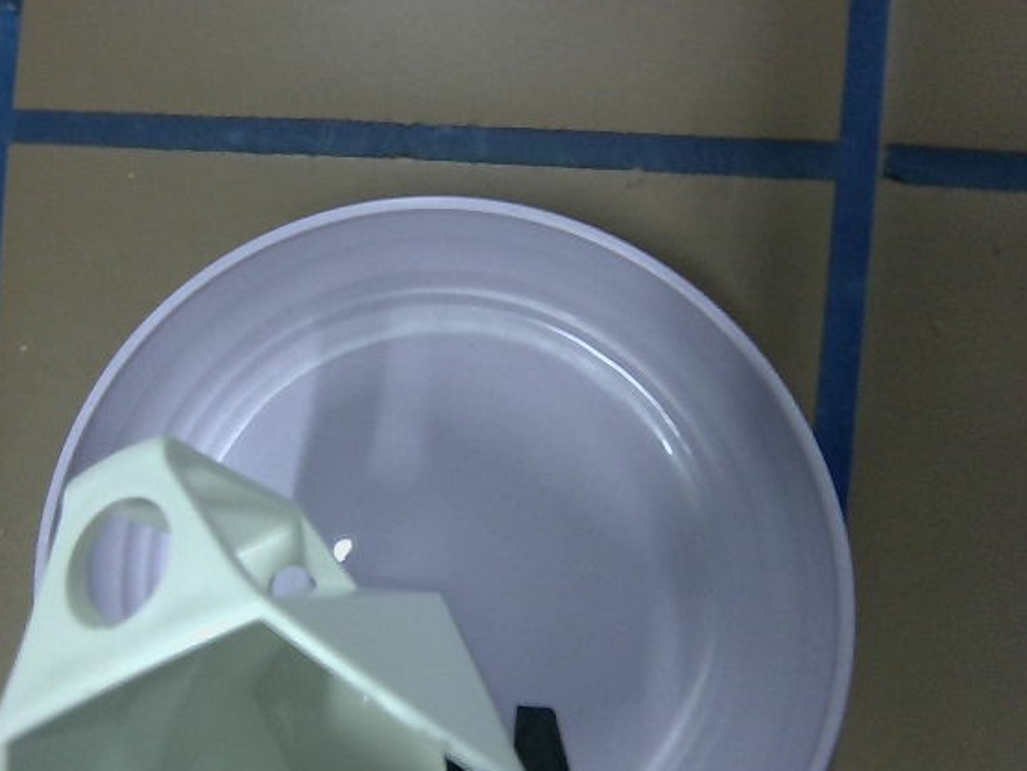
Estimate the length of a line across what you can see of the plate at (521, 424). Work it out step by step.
Physical size ≈ 18.7 cm
Edge pixels: (143, 324), (851, 634)
Apparent size = sqrt((851 - 143)^2 + (634 - 324)^2) = 773 px
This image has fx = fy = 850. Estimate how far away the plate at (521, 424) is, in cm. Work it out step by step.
Distance from the camera = focal length * physical size / apparent size = 850 * 18.7 / 773 = 20.6 cm
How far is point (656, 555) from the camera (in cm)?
21.9
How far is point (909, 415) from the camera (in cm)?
21.7
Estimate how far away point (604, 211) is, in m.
0.23
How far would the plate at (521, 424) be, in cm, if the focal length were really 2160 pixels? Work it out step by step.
Distance from the camera = focal length * physical size / apparent size = 2160 * 18.7 / 773 = 52.3 cm
